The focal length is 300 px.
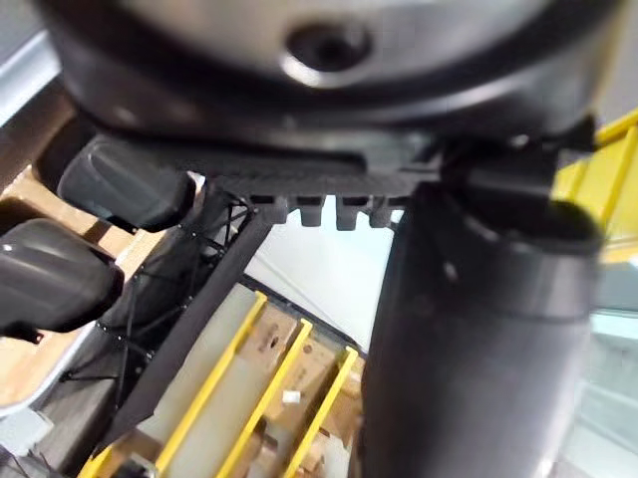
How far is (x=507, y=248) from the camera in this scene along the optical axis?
0.148ft

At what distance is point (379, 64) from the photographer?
1.74 inches

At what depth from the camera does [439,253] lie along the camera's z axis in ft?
0.17

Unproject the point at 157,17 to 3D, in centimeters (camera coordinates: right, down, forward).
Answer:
(-2.4, -3.3, 4.1)

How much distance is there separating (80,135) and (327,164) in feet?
1.29

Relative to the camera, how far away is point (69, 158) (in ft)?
1.05

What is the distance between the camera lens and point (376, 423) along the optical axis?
0.212 feet

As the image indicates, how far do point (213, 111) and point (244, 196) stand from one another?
3.4cm

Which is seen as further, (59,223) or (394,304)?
(59,223)

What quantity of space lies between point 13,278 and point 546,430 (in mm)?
503

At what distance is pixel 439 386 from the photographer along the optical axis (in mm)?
53

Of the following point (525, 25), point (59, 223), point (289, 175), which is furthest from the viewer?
point (59, 223)

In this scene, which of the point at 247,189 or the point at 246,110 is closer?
the point at 246,110

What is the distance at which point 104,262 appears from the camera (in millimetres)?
487

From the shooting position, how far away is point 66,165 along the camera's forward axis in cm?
32.2

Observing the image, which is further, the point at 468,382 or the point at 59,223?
the point at 59,223

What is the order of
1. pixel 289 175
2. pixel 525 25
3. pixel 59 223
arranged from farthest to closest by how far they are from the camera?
pixel 59 223 > pixel 289 175 > pixel 525 25

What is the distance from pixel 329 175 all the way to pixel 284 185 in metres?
0.01

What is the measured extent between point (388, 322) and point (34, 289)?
20.15 inches

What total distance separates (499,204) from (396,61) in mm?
27

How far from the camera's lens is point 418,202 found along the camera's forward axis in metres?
0.06

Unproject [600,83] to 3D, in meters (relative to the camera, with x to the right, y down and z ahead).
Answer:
(0.043, -0.028, 0.047)

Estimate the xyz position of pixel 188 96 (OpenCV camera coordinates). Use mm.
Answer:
(-23, -25, 47)
